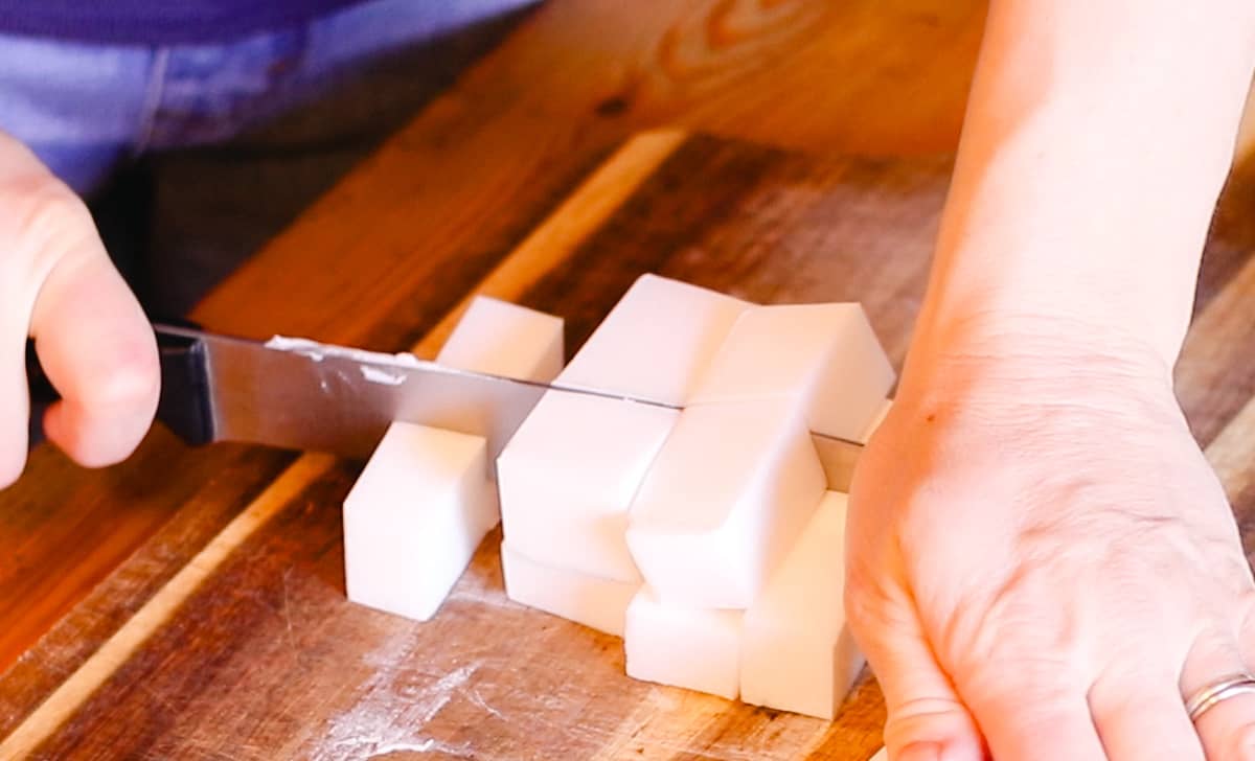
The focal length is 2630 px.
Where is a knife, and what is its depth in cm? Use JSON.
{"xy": [321, 392], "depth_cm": 68.1}
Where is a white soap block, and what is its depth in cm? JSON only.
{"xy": [803, 624], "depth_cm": 61.3}
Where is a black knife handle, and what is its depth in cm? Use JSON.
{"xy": [174, 388], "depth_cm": 68.4}
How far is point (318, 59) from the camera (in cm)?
79.2
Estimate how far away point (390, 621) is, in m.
0.66
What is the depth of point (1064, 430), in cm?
57.2
